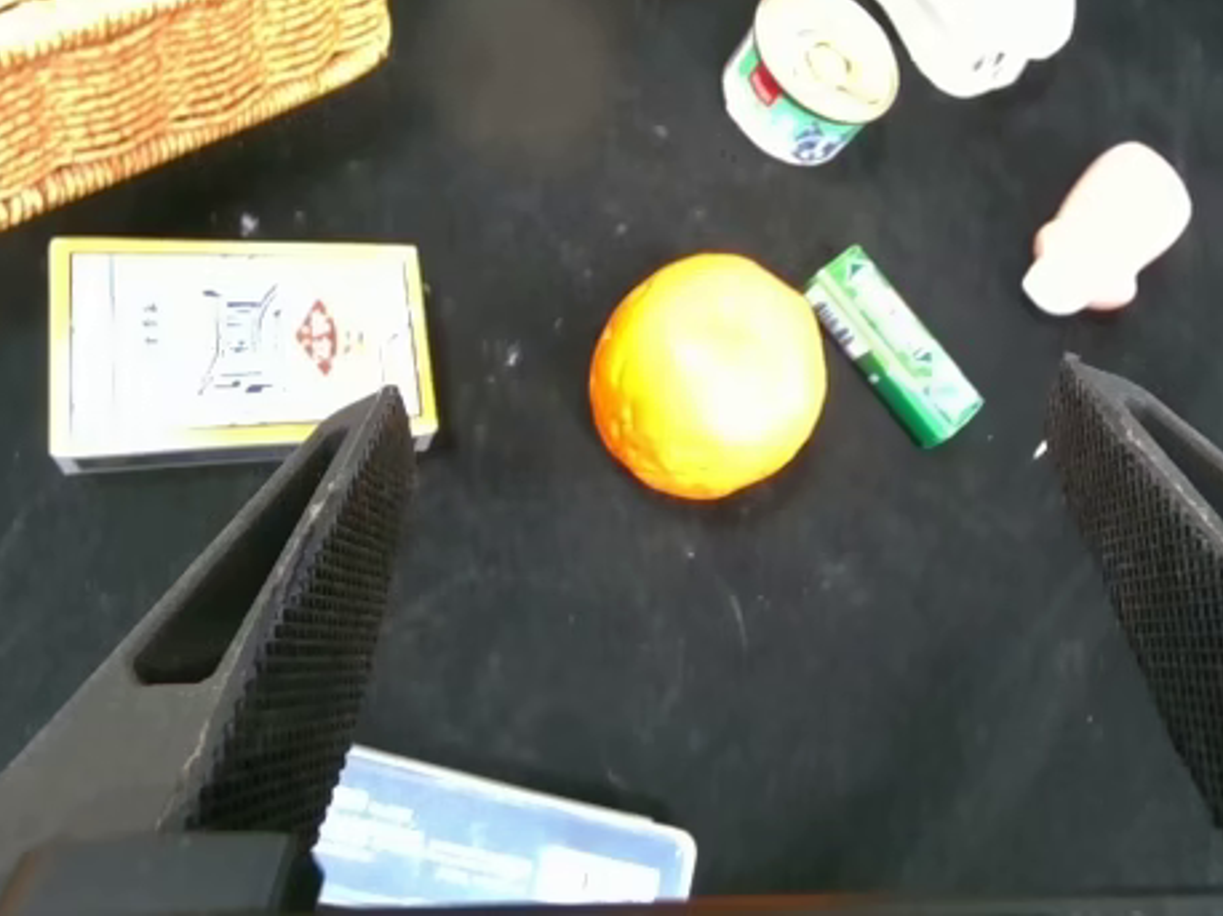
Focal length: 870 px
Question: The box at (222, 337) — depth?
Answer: Close to 23.6 centimetres.

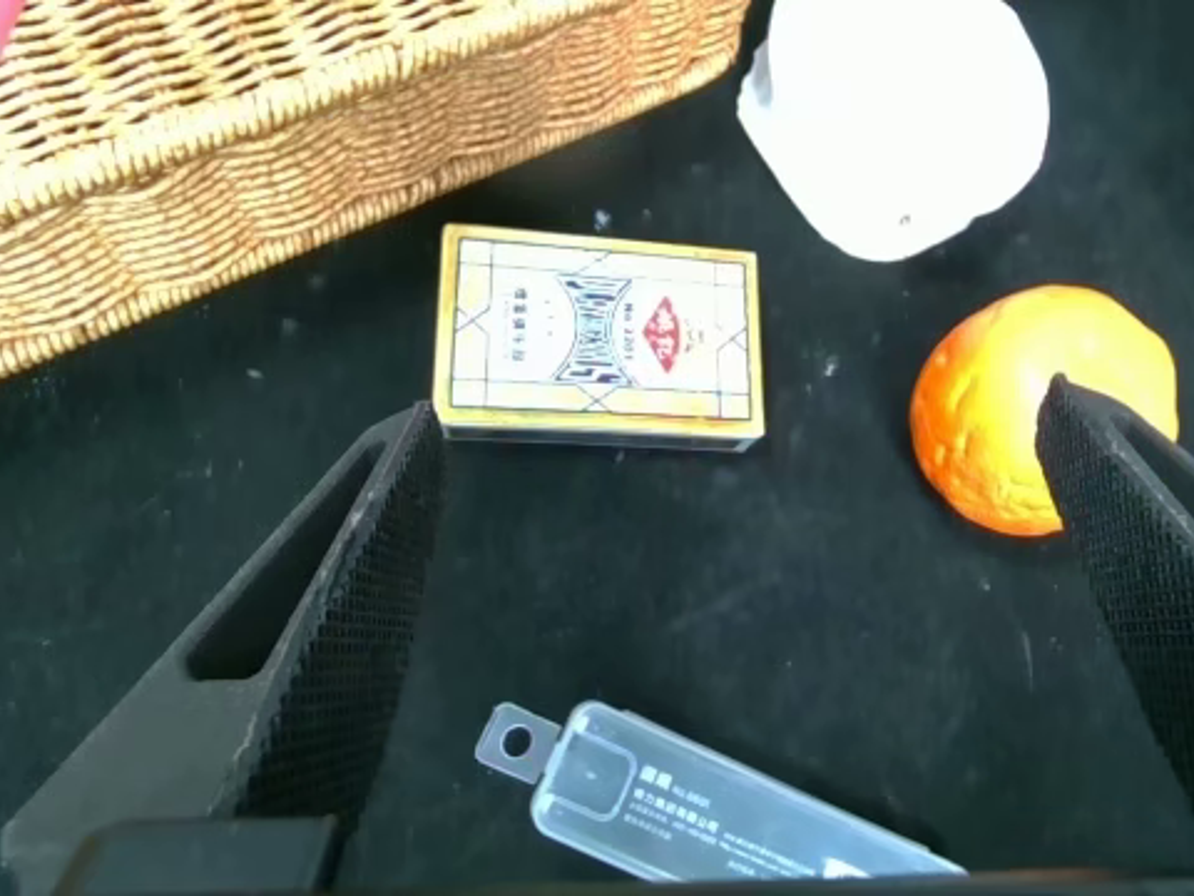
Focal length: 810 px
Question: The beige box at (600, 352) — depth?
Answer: Close to 23.5 centimetres.

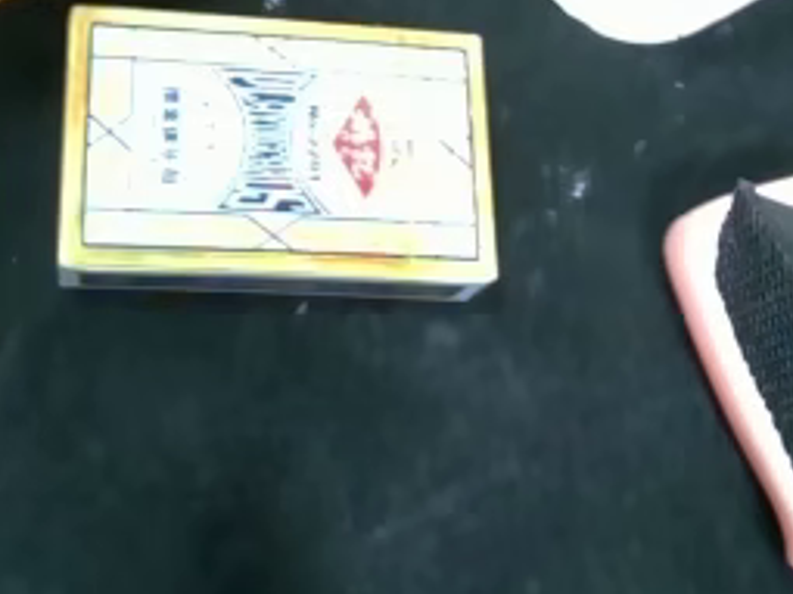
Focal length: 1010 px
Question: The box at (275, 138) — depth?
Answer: Close to 22.4 centimetres.

